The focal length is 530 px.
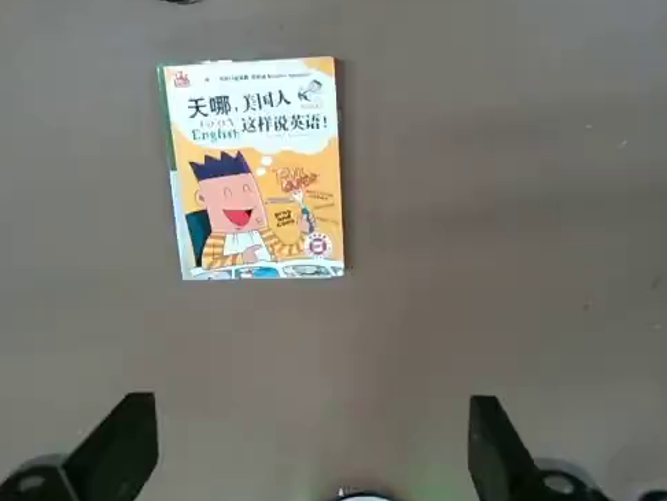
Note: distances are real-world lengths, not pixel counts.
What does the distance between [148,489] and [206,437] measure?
122 millimetres

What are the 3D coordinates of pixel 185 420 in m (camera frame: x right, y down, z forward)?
(-0.191, 0.221, 0.704)

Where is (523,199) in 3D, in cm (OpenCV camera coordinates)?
(21.5, -5.8, 59.6)

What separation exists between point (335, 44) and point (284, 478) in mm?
556

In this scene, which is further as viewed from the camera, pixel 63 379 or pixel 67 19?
pixel 63 379

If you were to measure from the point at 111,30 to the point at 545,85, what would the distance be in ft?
1.527

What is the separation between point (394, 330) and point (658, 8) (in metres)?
0.451

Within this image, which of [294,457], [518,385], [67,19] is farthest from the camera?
[294,457]

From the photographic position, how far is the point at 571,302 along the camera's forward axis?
633mm

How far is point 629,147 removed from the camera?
573 millimetres

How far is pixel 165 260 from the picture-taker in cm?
63.4

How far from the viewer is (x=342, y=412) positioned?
692 millimetres

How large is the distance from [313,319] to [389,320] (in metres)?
0.091

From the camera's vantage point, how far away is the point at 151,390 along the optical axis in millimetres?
691

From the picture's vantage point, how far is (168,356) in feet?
2.213

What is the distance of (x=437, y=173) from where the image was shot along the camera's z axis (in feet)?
1.939

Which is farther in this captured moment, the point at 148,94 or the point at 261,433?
the point at 261,433

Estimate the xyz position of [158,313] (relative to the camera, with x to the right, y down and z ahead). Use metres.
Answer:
(-0.213, 0.077, 0.656)

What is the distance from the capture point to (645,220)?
0.598 metres

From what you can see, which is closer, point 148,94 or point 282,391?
point 148,94

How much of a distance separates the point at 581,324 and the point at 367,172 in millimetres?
321

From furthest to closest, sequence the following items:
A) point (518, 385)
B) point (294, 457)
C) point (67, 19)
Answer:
1. point (294, 457)
2. point (518, 385)
3. point (67, 19)

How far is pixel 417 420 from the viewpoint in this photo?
69.2 centimetres
